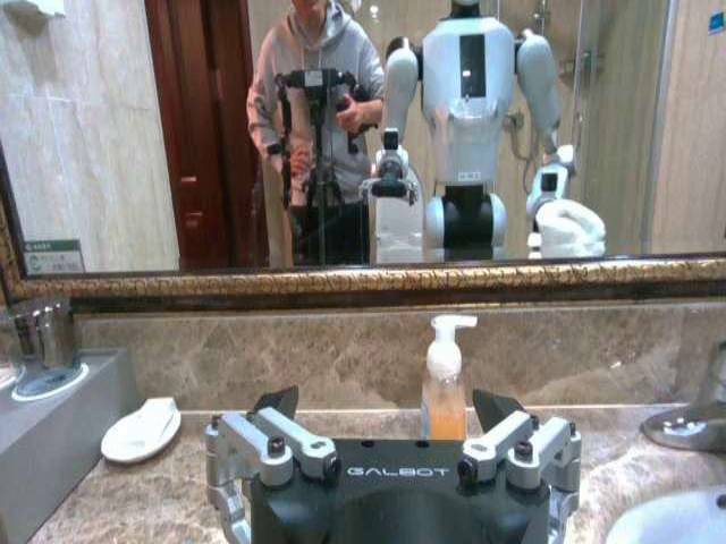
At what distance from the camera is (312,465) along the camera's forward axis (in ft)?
0.41

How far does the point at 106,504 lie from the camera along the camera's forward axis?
0.44 meters

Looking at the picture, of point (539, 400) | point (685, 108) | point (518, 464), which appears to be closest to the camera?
point (518, 464)

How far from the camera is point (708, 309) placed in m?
0.49

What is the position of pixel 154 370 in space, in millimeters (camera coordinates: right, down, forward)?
(-323, 107, 567)

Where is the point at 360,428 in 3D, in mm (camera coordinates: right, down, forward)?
(-8, 163, 529)

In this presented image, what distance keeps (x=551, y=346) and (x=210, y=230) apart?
5.269ft

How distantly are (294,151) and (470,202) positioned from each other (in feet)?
2.44

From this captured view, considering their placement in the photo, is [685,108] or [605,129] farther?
[605,129]

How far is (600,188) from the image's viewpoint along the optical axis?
2.27 meters

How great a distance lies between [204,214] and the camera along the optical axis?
5.700 feet

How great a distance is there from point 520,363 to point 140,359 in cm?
56.7

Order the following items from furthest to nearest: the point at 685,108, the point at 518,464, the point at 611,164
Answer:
the point at 611,164
the point at 685,108
the point at 518,464

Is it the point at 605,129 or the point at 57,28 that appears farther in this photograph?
the point at 605,129

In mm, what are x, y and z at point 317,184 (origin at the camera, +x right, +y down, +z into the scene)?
(-190, -274, 1449)

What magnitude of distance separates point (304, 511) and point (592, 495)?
16.61 inches

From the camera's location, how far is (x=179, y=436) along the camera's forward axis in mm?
534

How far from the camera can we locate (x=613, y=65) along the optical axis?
218.5 centimetres

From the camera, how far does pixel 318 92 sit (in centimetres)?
137.2

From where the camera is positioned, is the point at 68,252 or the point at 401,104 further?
the point at 401,104

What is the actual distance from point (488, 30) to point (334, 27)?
0.65m

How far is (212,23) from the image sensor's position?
1654 mm

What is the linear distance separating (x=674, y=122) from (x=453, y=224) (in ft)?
5.12
